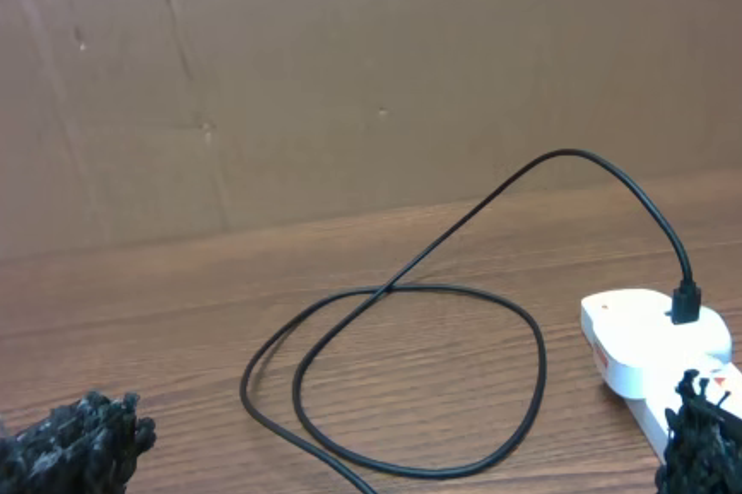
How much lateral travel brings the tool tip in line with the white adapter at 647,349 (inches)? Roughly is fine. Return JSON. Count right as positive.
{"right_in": 5}
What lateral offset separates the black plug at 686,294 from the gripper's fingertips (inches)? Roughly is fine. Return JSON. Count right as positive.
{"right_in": 6}
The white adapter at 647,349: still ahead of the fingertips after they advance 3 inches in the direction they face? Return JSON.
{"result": true}
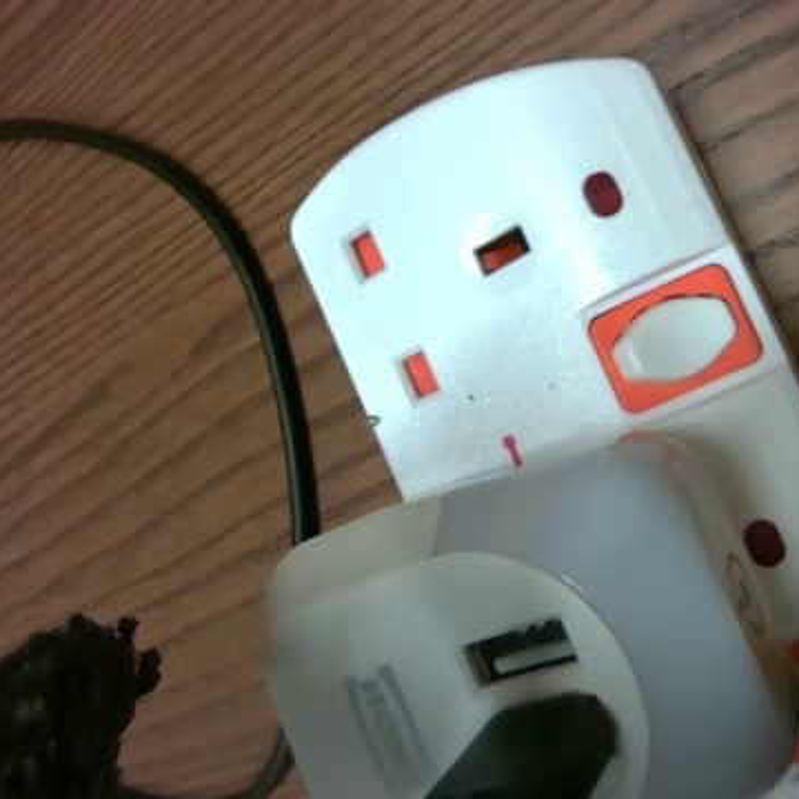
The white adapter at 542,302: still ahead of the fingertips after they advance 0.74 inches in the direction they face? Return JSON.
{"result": true}
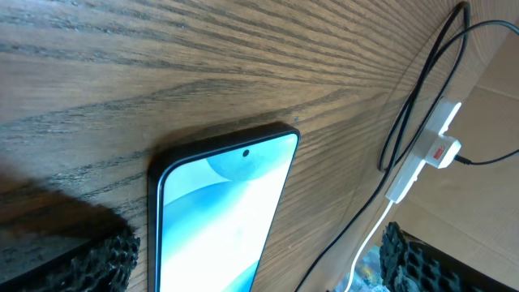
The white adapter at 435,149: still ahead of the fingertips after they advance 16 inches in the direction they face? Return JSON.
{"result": false}
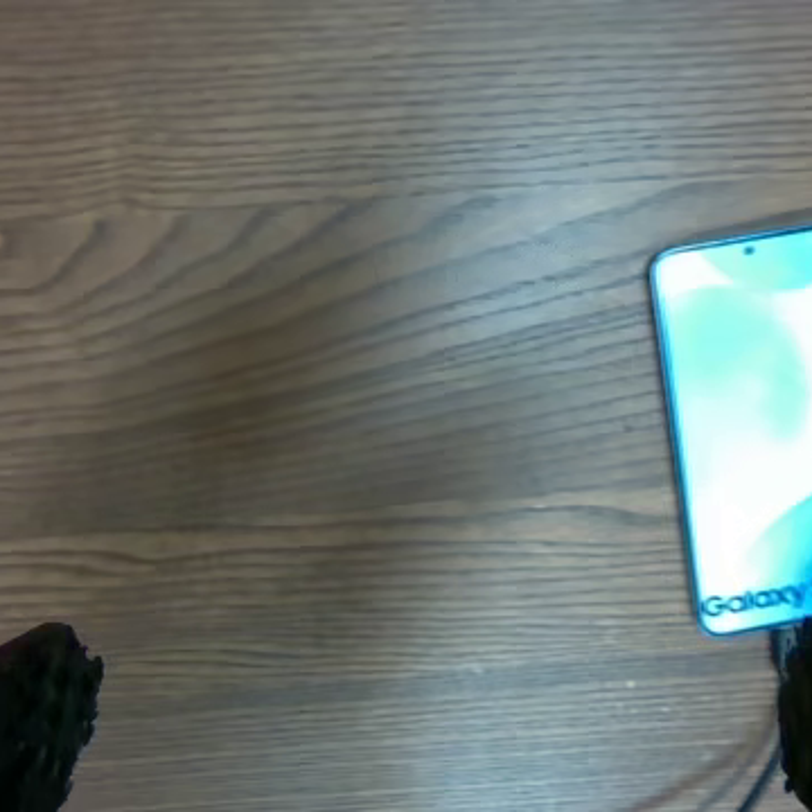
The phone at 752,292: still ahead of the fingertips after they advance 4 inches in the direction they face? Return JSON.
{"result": true}
